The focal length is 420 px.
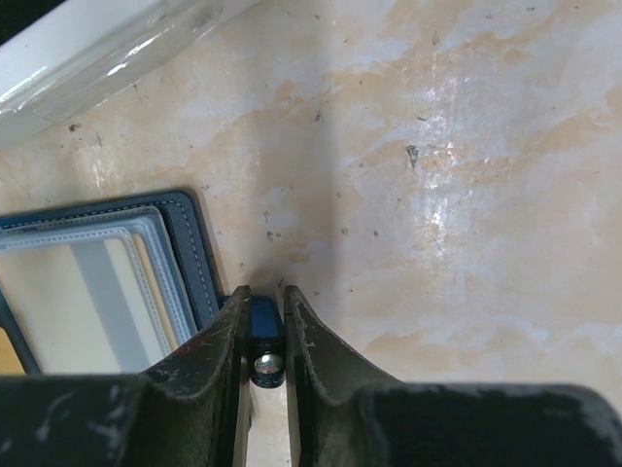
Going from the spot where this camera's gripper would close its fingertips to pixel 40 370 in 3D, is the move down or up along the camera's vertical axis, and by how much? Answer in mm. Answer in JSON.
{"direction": "down", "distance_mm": 32}

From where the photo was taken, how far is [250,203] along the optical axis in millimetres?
139

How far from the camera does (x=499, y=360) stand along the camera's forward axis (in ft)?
0.516

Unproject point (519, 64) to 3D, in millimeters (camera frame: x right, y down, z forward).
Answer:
(57, -47, 120)

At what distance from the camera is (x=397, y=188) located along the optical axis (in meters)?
0.135

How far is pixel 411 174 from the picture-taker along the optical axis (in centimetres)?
13.3

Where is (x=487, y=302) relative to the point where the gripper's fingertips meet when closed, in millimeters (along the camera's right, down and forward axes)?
(75, 2, 0)

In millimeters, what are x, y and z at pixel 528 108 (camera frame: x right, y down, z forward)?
(62, -36, 124)

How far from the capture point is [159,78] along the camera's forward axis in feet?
0.409

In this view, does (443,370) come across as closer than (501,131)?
No

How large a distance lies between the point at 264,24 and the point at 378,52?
3.3 cm

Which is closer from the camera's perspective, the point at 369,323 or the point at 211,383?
the point at 211,383

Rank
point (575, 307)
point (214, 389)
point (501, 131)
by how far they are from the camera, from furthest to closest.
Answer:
point (575, 307)
point (501, 131)
point (214, 389)

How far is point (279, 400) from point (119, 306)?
2.93 inches

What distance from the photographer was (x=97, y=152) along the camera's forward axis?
0.134m

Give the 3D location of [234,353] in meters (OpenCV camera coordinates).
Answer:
(-0.016, 0.025, 0.088)

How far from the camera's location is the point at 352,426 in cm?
4.0

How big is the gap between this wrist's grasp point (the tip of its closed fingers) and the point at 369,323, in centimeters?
3.8

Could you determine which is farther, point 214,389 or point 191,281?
point 191,281

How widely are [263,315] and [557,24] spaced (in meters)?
0.120

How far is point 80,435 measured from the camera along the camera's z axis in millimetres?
29

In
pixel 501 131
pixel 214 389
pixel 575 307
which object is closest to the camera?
pixel 214 389

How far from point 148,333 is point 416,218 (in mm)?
101

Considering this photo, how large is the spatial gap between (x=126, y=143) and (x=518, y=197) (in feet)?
0.411

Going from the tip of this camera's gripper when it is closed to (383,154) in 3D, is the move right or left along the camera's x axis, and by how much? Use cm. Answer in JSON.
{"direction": "right", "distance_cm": 3.7}

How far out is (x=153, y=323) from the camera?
0.145 metres
